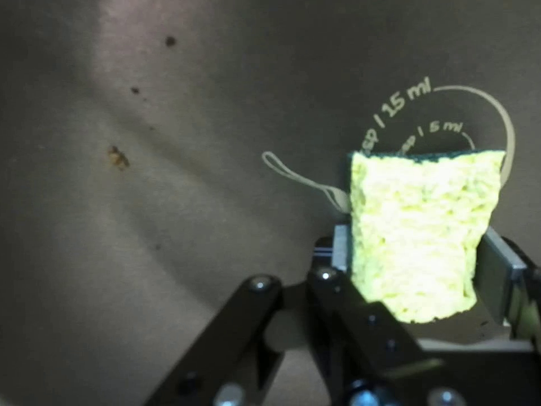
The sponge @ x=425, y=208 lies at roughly 14.2 centimeters from the camera.
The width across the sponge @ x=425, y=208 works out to 4.6 centimeters.
